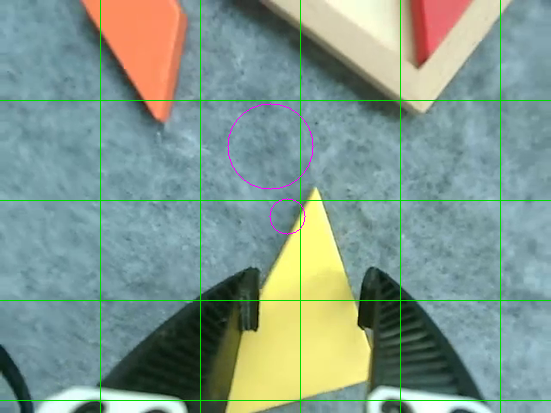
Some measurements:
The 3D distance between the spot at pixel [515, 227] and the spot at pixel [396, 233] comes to 3.9 centimeters.
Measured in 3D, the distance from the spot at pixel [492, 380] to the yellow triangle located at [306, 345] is 7.0 centimeters.
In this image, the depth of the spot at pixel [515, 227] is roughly 13.1 centimeters.
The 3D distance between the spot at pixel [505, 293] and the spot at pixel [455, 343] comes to 2.4 centimeters.
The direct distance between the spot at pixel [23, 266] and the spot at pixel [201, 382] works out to 9.9 centimeters.
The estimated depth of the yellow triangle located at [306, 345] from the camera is 12.8 centimeters.
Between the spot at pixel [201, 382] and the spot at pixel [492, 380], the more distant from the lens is the spot at pixel [492, 380].
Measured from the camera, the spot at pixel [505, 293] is 13.4 centimeters away.
